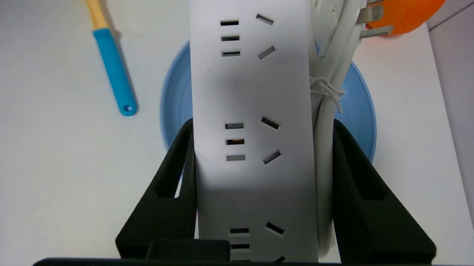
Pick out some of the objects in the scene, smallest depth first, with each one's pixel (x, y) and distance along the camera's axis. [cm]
- blue handled brush: [120, 83]; 20.6 cm
- blue plate: [358, 115]; 25.0 cm

